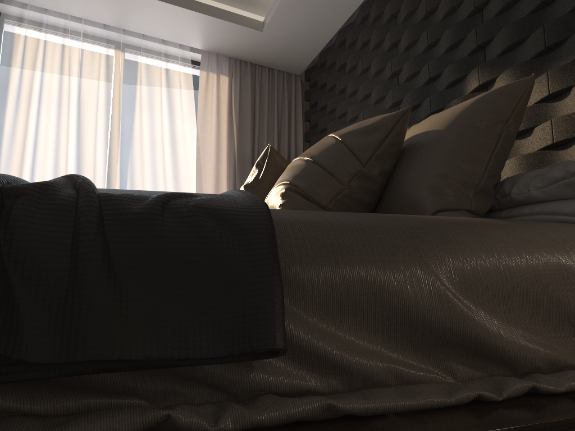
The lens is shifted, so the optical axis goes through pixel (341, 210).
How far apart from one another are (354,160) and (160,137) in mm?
2868

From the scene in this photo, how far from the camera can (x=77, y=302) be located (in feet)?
1.90

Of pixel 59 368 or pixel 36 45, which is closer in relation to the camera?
pixel 59 368

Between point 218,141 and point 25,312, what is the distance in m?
3.78

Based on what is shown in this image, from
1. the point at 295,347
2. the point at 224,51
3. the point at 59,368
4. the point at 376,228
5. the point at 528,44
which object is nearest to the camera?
the point at 59,368

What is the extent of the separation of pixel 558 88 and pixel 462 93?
2.12ft

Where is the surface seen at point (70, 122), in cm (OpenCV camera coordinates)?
(-202, -65, 367)

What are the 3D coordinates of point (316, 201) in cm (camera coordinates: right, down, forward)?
(-8, -3, 151)

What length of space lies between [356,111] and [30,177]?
92.4 inches

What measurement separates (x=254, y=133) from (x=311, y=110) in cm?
56

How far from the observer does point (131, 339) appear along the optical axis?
1.93 ft

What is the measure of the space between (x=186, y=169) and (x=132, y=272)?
359 cm

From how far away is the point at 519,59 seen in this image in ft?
7.07

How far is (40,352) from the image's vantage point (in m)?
0.55

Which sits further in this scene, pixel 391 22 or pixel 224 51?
pixel 224 51

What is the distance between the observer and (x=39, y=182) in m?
0.66

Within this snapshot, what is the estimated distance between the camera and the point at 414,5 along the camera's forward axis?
293 centimetres

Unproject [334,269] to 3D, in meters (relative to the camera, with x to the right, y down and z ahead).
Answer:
(-0.01, 0.09, 0.77)

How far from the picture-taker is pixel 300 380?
695 mm

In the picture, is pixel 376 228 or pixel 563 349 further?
pixel 563 349

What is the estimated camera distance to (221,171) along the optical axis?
163 inches

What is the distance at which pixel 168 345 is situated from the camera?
0.61 meters

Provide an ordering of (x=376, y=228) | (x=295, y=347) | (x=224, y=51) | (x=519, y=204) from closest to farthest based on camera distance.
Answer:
(x=295, y=347)
(x=376, y=228)
(x=519, y=204)
(x=224, y=51)
